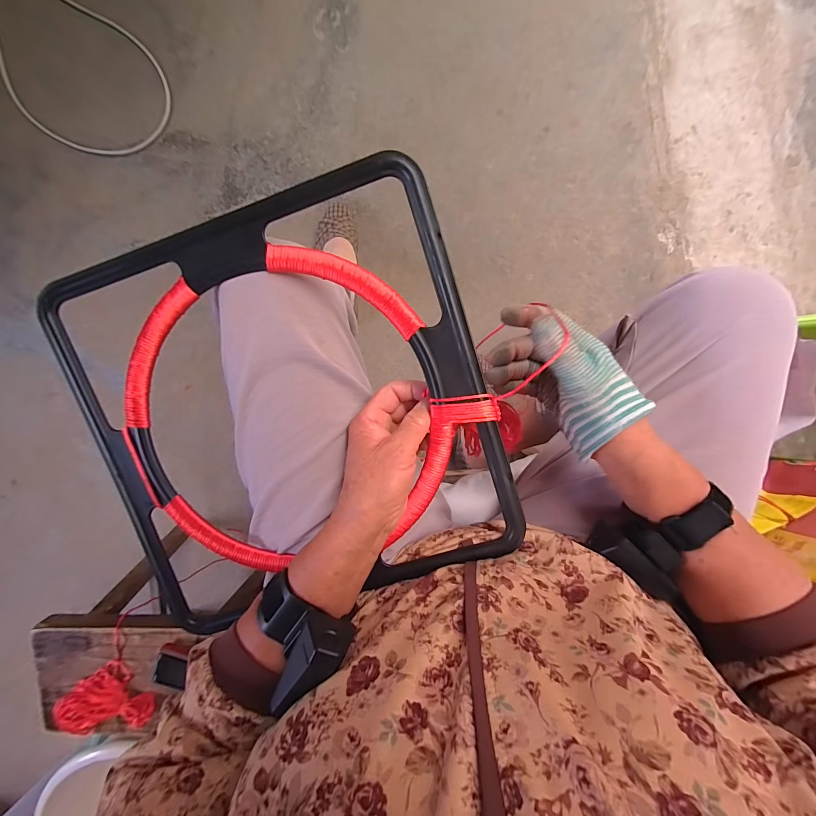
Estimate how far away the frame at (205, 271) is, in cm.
29.1
